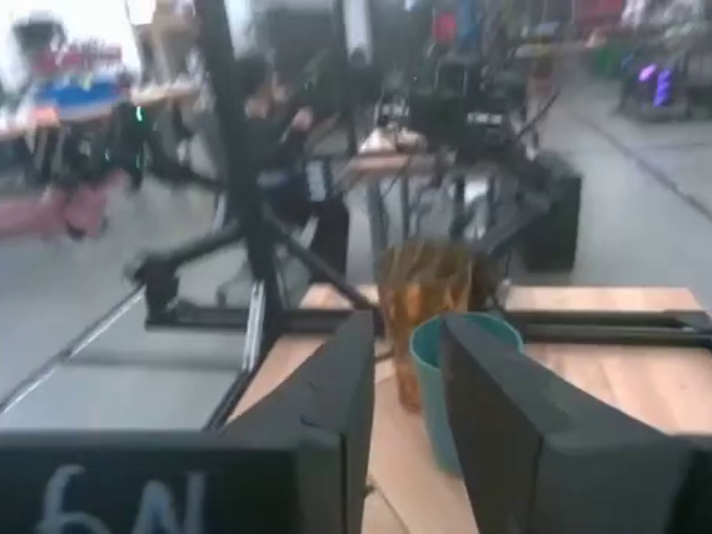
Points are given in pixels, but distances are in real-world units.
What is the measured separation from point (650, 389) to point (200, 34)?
0.769 m

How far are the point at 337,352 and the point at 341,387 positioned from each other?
0.014m

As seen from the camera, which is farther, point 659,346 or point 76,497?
point 659,346

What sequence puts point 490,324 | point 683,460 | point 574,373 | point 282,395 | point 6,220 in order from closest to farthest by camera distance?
1. point 683,460
2. point 282,395
3. point 490,324
4. point 6,220
5. point 574,373

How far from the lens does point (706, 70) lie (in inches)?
157.84

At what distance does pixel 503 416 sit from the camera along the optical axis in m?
0.069

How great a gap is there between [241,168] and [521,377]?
66.3 centimetres

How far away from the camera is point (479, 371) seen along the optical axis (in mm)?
78

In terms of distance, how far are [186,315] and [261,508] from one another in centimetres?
95.1

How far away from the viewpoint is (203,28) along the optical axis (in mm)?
588

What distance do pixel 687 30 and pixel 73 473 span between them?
5.192 meters

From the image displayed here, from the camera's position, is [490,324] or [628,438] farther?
[490,324]

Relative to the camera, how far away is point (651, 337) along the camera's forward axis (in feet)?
2.450

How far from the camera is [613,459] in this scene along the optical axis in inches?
1.73

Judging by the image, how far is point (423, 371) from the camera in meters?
0.370

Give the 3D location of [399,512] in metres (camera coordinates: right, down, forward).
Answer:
(0.035, 0.197, 0.381)

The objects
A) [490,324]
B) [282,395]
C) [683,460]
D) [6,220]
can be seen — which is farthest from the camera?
[6,220]

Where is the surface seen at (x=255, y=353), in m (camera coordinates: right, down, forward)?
(-0.164, 0.142, 0.780)

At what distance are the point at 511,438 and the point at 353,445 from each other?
0.90 inches

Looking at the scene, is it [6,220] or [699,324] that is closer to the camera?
[6,220]

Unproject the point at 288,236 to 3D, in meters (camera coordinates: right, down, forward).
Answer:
(-0.109, -0.050, 0.773)

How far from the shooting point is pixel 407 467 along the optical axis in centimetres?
41.9

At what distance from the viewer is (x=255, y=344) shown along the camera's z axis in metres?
0.781
